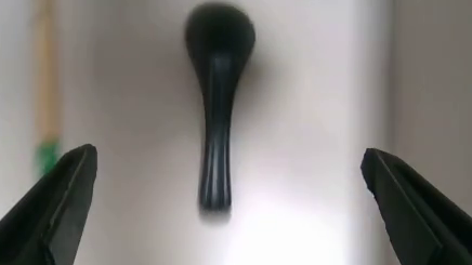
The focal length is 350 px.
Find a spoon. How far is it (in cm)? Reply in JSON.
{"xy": [217, 101], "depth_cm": 22.3}
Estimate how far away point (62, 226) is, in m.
0.09
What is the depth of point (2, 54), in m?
0.23
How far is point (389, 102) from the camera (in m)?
0.24
